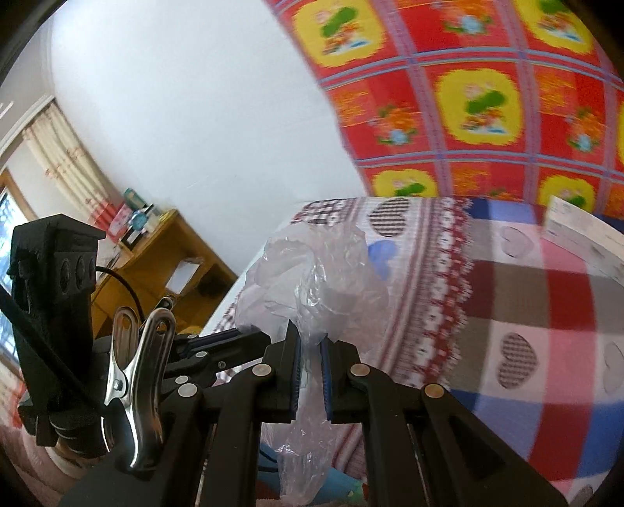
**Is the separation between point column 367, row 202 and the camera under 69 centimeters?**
yes

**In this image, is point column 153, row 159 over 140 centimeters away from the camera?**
no

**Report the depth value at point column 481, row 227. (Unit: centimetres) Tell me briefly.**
Approximately 27.5 centimeters.

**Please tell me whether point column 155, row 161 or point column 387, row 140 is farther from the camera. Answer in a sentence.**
I think point column 155, row 161.

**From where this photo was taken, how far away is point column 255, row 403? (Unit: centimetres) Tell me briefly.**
Looks like 6.6 centimeters.

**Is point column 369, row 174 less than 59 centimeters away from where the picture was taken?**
yes

